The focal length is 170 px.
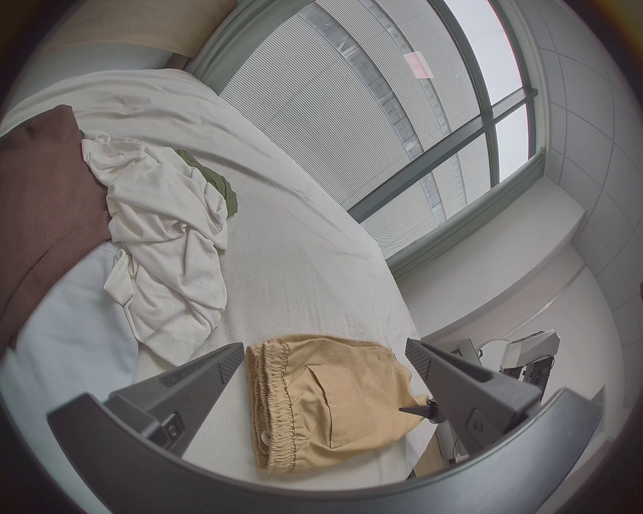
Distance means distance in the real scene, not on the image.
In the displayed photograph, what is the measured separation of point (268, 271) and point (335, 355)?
196mm

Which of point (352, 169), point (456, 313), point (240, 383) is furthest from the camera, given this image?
point (456, 313)

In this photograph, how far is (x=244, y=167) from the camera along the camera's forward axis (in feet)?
1.395

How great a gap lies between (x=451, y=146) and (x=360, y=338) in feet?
5.189

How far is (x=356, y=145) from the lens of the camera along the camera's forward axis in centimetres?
109.3

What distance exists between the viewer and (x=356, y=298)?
54.2 centimetres

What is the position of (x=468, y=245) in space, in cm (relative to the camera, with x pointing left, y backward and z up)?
(-170.5, -161.8, 13.0)

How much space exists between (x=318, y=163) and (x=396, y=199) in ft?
2.371

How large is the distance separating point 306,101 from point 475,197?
1.886 metres

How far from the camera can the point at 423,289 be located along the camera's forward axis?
180.9 cm

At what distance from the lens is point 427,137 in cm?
107.0

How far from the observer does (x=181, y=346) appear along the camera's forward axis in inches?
5.19

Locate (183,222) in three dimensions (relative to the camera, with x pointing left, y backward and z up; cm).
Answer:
(15.9, -16.6, 4.0)

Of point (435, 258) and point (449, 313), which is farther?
point (435, 258)

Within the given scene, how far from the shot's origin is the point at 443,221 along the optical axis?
5.318 feet

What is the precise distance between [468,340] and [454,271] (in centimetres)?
87.5

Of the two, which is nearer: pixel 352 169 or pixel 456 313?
pixel 352 169

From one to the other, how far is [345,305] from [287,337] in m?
0.250

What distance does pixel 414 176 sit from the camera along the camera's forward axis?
119.6 cm

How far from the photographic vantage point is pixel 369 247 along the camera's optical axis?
1.170 meters

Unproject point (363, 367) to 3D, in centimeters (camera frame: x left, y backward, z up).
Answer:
(-9.4, -33.2, -24.1)

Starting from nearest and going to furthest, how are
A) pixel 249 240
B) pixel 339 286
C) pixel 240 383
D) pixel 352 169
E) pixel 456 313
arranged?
pixel 240 383 → pixel 249 240 → pixel 339 286 → pixel 352 169 → pixel 456 313

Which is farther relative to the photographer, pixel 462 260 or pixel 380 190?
pixel 462 260
